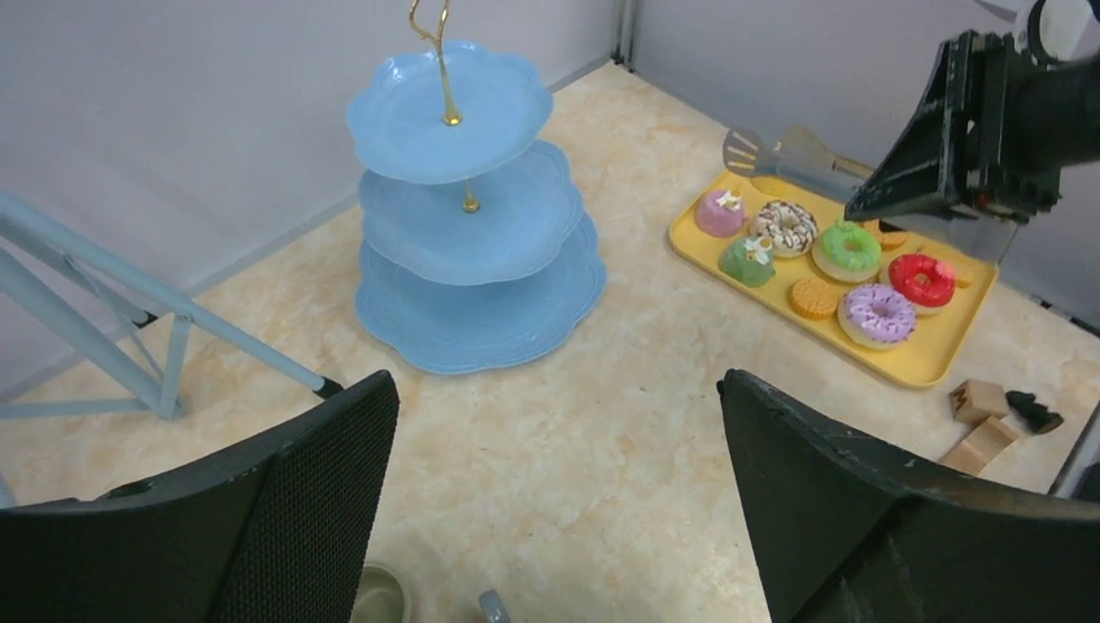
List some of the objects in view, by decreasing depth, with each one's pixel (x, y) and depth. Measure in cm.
- pink pastry: [721, 213], 62.1 cm
- chocolate drizzled white donut: [793, 230], 60.1 cm
- green pastry: [747, 260], 57.7 cm
- round orange cookie: [813, 299], 57.2 cm
- red donut: [929, 283], 56.5 cm
- purple donut: [878, 312], 55.0 cm
- yellow tray: [929, 354], 54.6 cm
- blue three-tier stand: [479, 251], 49.1 cm
- wooden block: [973, 401], 48.8 cm
- wooden block: [970, 454], 48.1 cm

